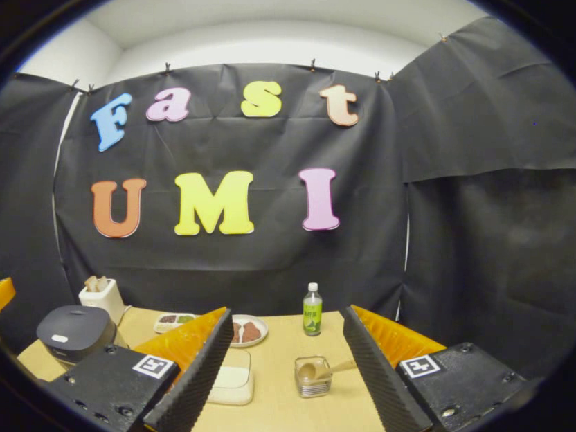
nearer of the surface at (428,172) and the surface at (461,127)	surface at (461,127)
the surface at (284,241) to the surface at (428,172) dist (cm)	73
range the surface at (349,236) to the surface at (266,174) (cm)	50
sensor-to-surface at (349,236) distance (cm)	101
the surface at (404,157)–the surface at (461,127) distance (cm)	39
